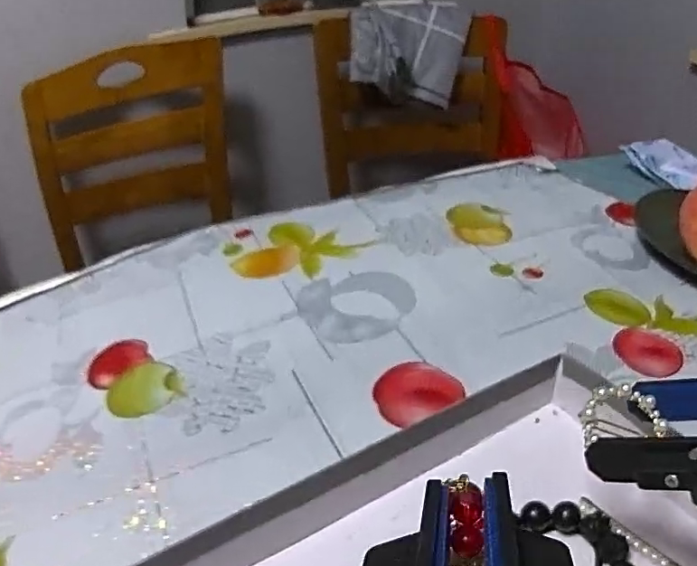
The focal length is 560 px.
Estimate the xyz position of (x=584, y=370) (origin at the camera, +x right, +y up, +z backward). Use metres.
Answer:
(0.128, -0.047, -0.282)

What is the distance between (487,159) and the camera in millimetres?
1243

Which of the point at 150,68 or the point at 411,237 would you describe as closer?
the point at 411,237

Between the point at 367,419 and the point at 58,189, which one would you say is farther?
the point at 58,189

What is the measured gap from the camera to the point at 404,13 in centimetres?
109.0

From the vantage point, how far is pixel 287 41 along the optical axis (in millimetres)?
1172

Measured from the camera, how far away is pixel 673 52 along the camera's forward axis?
3.112ft

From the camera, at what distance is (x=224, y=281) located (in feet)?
1.516

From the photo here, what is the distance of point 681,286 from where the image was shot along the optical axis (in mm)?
416

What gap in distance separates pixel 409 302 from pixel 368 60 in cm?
79.6

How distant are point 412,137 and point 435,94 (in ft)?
0.371

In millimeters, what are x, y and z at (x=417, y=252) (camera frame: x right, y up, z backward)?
(59, 26, -478)

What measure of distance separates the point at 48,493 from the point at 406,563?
0.285 meters

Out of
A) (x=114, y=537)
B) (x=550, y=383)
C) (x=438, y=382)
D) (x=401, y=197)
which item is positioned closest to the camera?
(x=114, y=537)

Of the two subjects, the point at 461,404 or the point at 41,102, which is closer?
the point at 461,404

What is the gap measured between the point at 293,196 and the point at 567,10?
833 mm

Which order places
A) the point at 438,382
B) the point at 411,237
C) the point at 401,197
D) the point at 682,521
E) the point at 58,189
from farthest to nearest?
the point at 58,189 → the point at 401,197 → the point at 411,237 → the point at 438,382 → the point at 682,521

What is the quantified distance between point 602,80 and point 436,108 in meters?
0.416

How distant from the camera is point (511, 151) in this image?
3.996 ft

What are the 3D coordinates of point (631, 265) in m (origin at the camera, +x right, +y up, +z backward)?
(0.246, 0.021, -0.446)

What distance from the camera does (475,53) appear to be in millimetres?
1136

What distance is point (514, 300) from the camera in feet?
1.349

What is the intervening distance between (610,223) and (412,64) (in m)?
0.732
